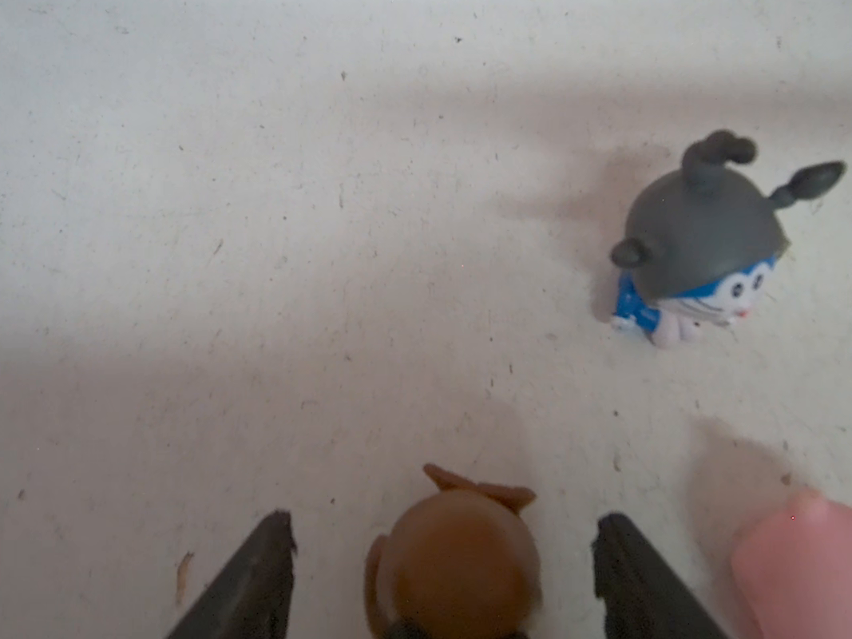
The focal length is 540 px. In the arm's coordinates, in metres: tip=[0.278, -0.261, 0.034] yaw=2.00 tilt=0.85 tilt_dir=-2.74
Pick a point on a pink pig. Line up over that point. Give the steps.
Pink pig: pixel (850, 611)
Spot straight below the gripper: (441, 546)
Error right in the picture ~ 0.070 m
Error up in the picture ~ -0.010 m
Picture right, in the arm's axes = (cos(yaw), sin(yaw)) = (cos(2.00), sin(2.00)) = (-0.416, 0.909)
Picture up, in the arm's axes = (-sin(yaw), cos(yaw)) = (-0.909, -0.416)
Move = error right * picture right + error up * picture up = 0.070 * (-0.416, 0.909) + (-0.010) * (-0.909, -0.416) = (-0.020, 0.068) m
Target = tip + move = (0.278, -0.261) + (-0.020, 0.068) = (0.258, -0.193) m
Length of the move = sqrt((-0.020)**2 + 0.068**2) = 0.071 m
Already lined up (within 0.02 m)? 0.071 >= 0.02, so no
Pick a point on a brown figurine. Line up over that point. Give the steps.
Brown figurine: pixel (453, 577)
Spot straight below the gripper: (441, 546)
Error right in the picture ~ 0.001 m
Error up in the picture ~ -0.003 m
Picture right, in the arm's axes = (cos(yaw), sin(yaw)) = (cos(2.00), sin(2.00)) = (-0.416, 0.909)
Picture up, in the arm's axes = (-sin(yaw), cos(yaw)) = (-0.909, -0.416)
Move = error right * picture right + error up * picture up = 0.001 * (-0.416, 0.909) + (-0.003) * (-0.909, -0.416) = (0.002, 0.002) m
Target = tip + move = (0.278, -0.261) + (0.002, 0.002) = (0.280, -0.259) m
Length of the move = sqrt(0.002**2 + 0.002**2) = 0.003 m
Already lined up (within 0.02 m)? 0.003 < 0.02, so yes
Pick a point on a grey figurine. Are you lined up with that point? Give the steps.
Grey figurine: pixel (699, 237)
Spot straight below the gripper: (441, 546)
Error right in the picture ~ 0.048 m
Error up in the picture ~ 0.049 m
Picture right, in the arm's axes = (cos(yaw), sin(yaw)) = (cos(2.00), sin(2.00)) = (-0.416, 0.909)
Picture up, in the arm's axes = (-sin(yaw), cos(yaw)) = (-0.909, -0.416)
Move = error right * picture right + error up * picture up = 0.048 * (-0.416, 0.909) + 0.049 * (-0.909, -0.416) = (-0.065, 0.023) m
Target = tip + move = (0.278, -0.261) + (-0.065, 0.023) = (0.213, -0.238) m
Length of the move = sqrt((-0.065)**2 + 0.023**2) = 0.069 m
Lined up (within 0.02 m)? 0.069 >= 0.02, so no
